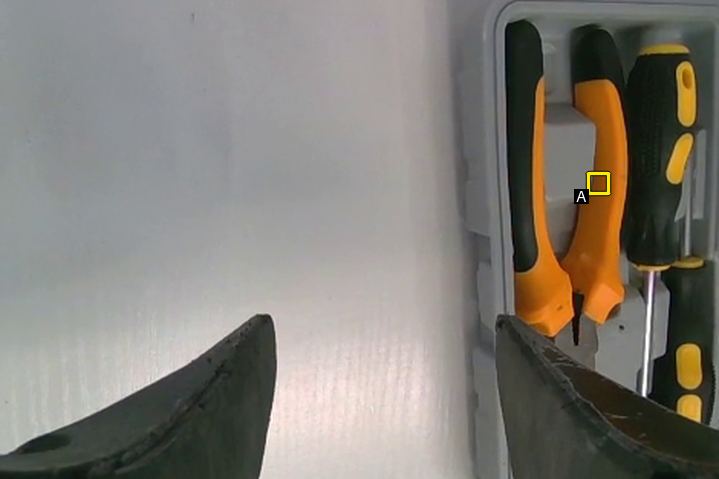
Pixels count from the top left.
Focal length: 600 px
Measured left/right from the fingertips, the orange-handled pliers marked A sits 0.082 meters right.
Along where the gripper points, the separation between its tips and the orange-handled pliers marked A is 0.085 meters.
